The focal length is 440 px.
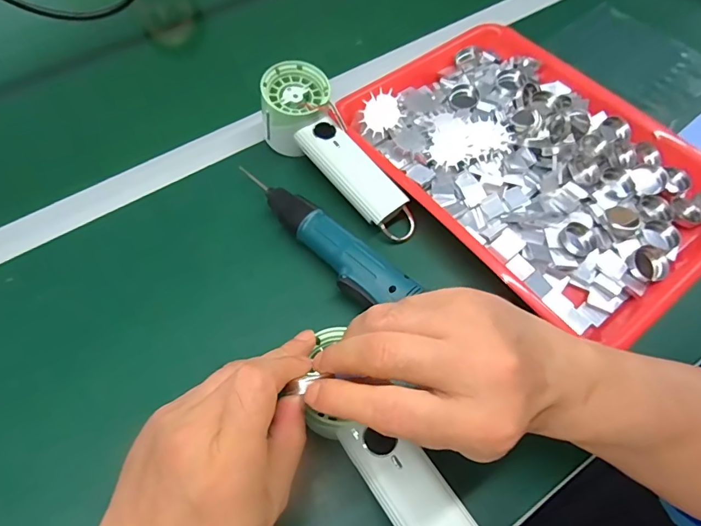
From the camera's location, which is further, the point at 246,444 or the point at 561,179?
the point at 561,179

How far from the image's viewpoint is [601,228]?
0.398 m

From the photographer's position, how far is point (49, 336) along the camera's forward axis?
0.336m

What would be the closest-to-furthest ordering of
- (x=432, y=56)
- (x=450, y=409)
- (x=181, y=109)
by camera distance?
1. (x=450, y=409)
2. (x=432, y=56)
3. (x=181, y=109)

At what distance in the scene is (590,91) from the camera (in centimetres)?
47.6

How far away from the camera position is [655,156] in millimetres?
450

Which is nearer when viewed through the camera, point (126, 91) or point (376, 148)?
point (376, 148)

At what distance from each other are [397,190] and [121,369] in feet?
0.895

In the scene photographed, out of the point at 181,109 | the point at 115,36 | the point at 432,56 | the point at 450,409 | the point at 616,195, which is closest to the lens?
the point at 450,409

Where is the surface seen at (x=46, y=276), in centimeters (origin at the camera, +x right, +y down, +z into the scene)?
(-26.5, 1.2, 36.3)

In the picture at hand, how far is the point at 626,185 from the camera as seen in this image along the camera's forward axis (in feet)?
1.398

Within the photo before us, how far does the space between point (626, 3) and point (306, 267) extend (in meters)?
0.641

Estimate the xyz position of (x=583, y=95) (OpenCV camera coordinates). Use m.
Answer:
(0.242, -0.174, 0.480)

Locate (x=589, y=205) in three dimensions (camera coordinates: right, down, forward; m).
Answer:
(0.215, -0.051, 0.411)

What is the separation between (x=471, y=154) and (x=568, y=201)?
10.0 centimetres

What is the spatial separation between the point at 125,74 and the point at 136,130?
0.144 meters

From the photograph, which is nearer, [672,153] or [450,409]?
[450,409]

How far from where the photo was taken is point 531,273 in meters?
0.369

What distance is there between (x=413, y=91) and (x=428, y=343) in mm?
348

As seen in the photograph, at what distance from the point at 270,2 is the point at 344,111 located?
60.84 inches

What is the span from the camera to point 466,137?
1.357ft

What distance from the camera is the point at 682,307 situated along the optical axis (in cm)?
48.1

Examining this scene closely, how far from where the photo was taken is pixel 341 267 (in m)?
0.354
